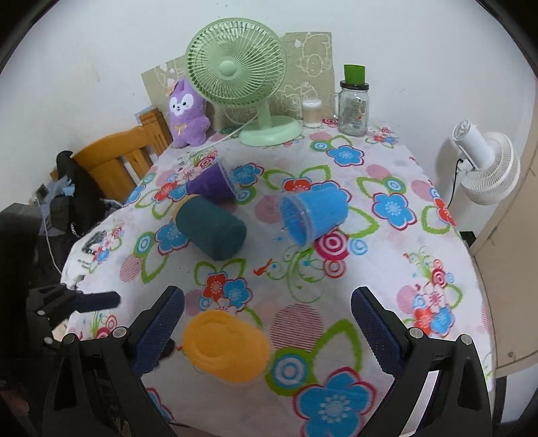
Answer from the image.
A string stretched from the green fan at (236, 58) to the blue cup at (309, 214) would measure 325 mm.
Between the purple plush toy and the blue cup at (309, 214), the lens is nearest to the blue cup.
The distance between the lens and the green fan is 284 mm.
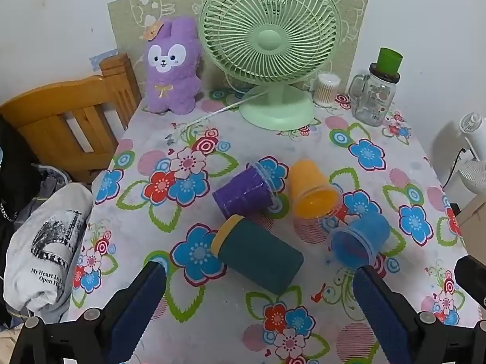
A string stretched from the plush toy at (174, 51) to the blue cup at (369, 229) would measure 497 mm.
Between the orange cup at (316, 197) and the plush toy, the lens is nearest to the orange cup.
The distance between the lens and the blue cup at (369, 229) is 298 mm.
